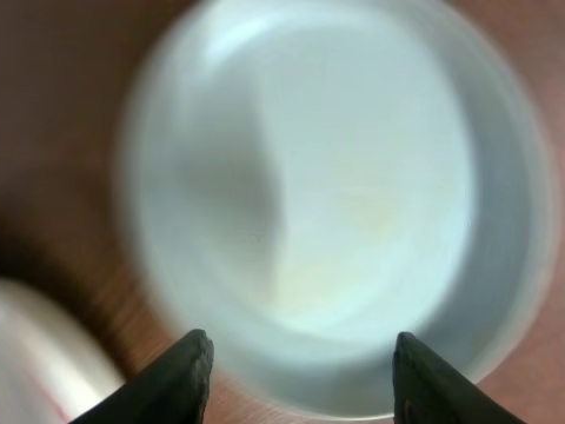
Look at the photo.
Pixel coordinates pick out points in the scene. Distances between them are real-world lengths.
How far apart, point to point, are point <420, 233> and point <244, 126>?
About 10.7 centimeters

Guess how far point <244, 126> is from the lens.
About 20.5 centimeters

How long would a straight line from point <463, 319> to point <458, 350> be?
About 1.8 centimeters

